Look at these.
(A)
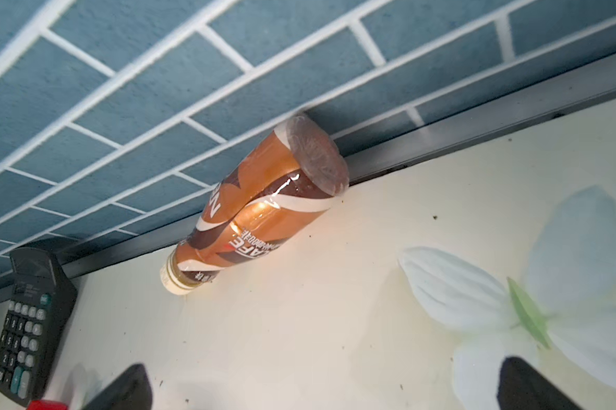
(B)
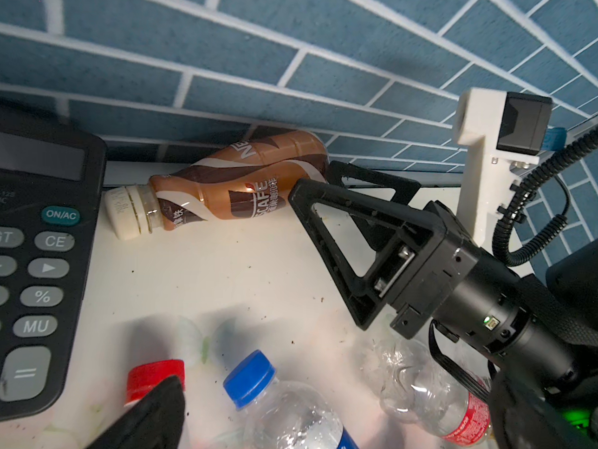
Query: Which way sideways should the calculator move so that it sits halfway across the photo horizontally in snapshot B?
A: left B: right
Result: B: right
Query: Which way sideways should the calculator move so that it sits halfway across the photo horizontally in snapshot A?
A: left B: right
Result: B: right
